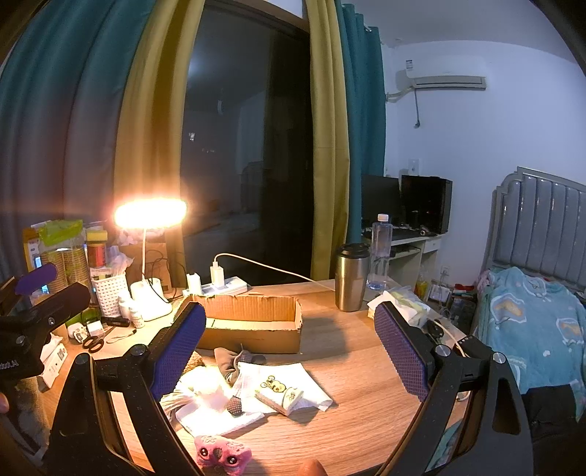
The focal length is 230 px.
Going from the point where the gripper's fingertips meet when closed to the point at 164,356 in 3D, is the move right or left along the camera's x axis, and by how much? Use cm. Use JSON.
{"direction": "left", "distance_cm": 4.9}

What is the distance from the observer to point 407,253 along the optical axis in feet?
4.61

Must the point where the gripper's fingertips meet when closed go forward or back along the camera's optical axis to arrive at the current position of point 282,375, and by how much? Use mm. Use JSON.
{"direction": "forward", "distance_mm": 194}

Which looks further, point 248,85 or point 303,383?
point 248,85

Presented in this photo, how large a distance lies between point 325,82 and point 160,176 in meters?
0.91

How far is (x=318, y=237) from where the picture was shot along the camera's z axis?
3.679ft

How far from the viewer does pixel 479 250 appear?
1.47 meters

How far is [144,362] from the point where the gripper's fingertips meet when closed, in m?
0.09

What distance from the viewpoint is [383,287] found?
2.167 ft

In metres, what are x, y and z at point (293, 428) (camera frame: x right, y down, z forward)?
(0.005, 0.270, 0.239)

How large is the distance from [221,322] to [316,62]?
49.37 inches

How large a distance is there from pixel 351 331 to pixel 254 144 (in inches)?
36.38

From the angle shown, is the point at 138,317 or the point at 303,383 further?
the point at 138,317

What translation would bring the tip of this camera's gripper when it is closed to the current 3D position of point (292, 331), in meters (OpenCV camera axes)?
(0.004, 0.129, 0.255)

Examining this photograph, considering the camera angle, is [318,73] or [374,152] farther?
[374,152]

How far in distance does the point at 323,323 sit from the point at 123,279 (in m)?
0.52

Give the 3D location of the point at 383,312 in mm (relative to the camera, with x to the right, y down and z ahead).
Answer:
(46, 36, 101)

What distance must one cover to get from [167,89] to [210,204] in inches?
20.75

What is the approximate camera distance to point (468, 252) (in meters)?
1.54

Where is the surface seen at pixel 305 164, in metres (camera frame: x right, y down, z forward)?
(0.084, -0.405, 1.171)

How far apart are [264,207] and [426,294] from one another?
1687 millimetres

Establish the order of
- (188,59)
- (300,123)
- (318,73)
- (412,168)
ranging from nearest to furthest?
(188,59), (318,73), (300,123), (412,168)

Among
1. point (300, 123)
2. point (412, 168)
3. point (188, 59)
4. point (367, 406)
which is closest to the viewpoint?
point (367, 406)

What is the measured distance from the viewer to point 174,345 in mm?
77

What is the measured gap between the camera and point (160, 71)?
53.7 centimetres

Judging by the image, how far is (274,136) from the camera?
107.8cm

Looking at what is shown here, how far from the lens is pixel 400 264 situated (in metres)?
1.50
